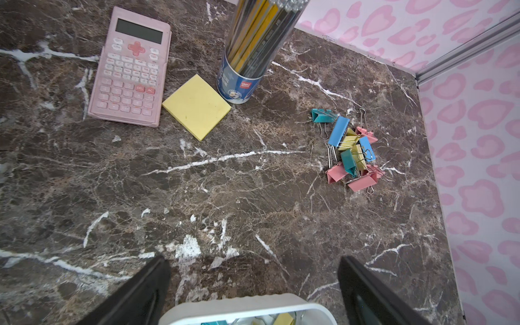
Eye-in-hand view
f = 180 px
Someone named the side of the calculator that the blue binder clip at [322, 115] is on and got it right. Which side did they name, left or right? Right.
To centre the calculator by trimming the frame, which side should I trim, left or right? Right.
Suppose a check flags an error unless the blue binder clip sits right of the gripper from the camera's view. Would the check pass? Yes.
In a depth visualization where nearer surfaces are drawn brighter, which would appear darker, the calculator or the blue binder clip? The blue binder clip.
